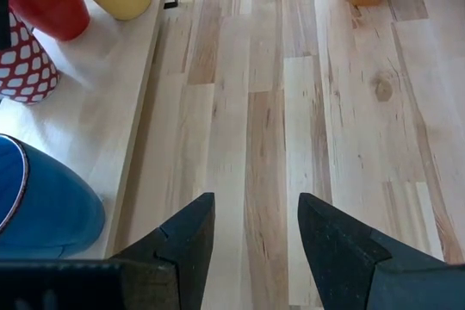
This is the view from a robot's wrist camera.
(1) Turned upside down, would this picture show the red-patterned white mug at (15, 71) on the gripper's left?
Solution: no
(2) Measured horizontally, which side edge of the photo is a shorter distance from the red-patterned white mug at (15, 71): right or left?
Solution: left
(3) With depth measured from the camera, does `depth(the blue mug at (31, 213)) < depth(the red mug at (58, 16))` hold?
Solution: yes
(4) Using a camera frame where z increases straight out from the lens, is the z value of the red mug at (58, 16) larger than that of the blue mug at (31, 213)?
Solution: yes
